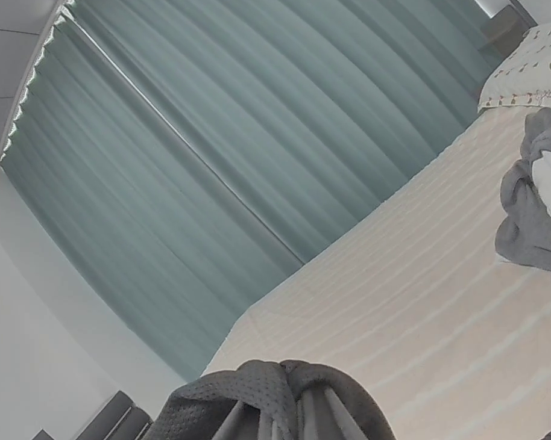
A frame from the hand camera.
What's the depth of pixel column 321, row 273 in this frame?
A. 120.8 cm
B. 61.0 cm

A

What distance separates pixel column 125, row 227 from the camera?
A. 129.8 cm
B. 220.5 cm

B

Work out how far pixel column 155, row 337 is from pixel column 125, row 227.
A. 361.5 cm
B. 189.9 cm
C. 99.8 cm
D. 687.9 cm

C

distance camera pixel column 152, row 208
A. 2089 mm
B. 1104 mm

A

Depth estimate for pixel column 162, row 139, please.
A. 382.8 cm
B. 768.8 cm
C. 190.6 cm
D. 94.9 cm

C

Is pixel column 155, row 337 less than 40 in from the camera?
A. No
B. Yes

A

